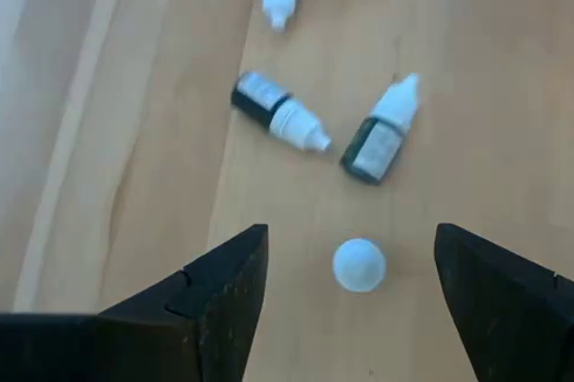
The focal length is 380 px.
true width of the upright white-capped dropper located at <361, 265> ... 1.8 cm
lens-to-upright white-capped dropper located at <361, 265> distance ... 11.6 cm
